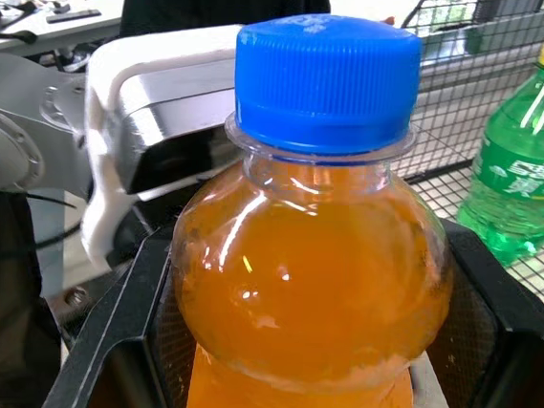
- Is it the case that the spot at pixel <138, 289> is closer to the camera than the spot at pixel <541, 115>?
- Yep.
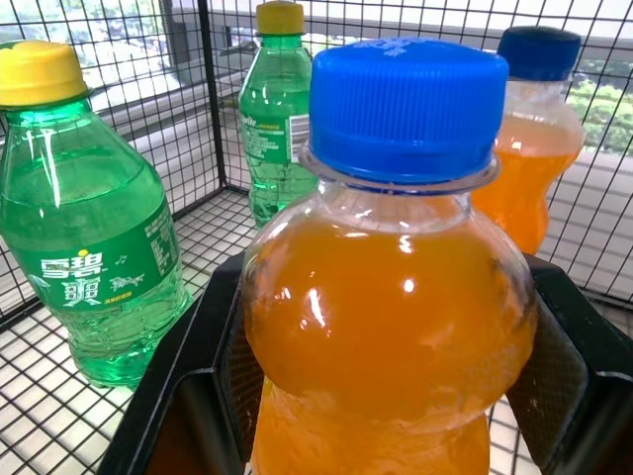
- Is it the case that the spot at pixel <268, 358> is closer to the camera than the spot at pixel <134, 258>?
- Yep.
